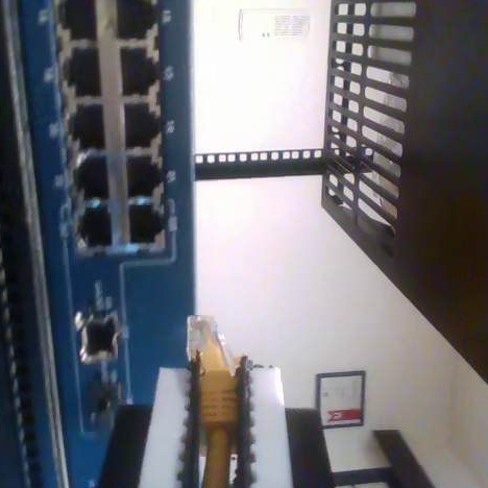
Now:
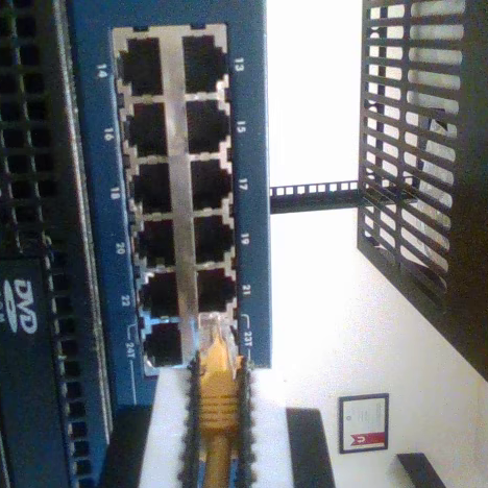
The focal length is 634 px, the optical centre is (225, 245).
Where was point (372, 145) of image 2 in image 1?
[338, 103]
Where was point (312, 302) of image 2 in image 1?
[293, 280]
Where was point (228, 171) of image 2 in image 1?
[153, 60]
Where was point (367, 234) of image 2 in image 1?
[331, 192]
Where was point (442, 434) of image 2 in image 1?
[417, 412]
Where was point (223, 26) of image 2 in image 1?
out of view
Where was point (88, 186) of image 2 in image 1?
[22, 67]
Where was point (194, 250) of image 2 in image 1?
[122, 135]
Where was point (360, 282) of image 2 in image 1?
[341, 260]
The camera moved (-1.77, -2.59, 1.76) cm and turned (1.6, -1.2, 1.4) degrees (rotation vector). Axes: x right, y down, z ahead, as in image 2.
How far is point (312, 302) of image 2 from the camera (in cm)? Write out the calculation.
In image 1: (293, 280)
Lens distortion: small
With the camera's turn undone = (293, 280) rotated by (-1.6, 1.2, -1.4) degrees = (308, 296)
Parallax in y = 296 − 302 = -6 px, too small to triangulate
Estimated depth ≈ 279.6 cm
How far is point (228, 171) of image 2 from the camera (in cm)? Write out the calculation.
In image 1: (153, 60)
Lens distortion: small
With the camera's turn undone = (153, 60) rotated by (-1.6, 1.2, -1.4) degrees = (163, 81)
Parallax in y = 81 − 171 = -90 px
Pixels from centre = 81 − 245 = -164 px
Depth = (focal length × move down − pixels from centre × move ahead) / parallax = (634 × (-2.59) − (-164) × 1.76) / (-90) = (-1642.06 − (-288.64)) / (-90) = -1353.42 / (-90) = 15.0 cm
